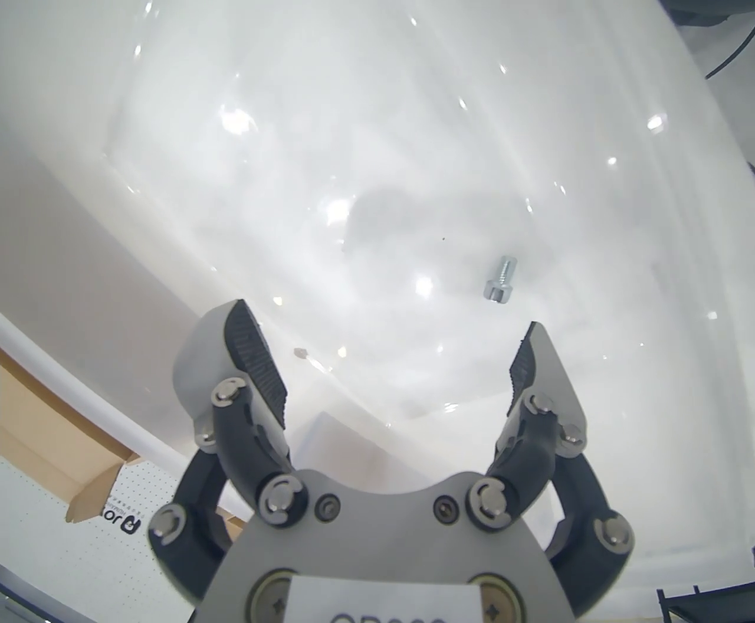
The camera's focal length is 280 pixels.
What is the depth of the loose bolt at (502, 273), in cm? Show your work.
True size ≈ 2.4 cm
Opposite edges: (494, 301), (508, 256)
Apparent size = √((508 − 494)² + (301 − 256)²) = 47 px
Depth = focal length × true size / apparent size = 280 × 2.4 / 47 = 14.3 cm
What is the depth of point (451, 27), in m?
0.091
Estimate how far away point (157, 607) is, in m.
1.237
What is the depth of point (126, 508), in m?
1.370
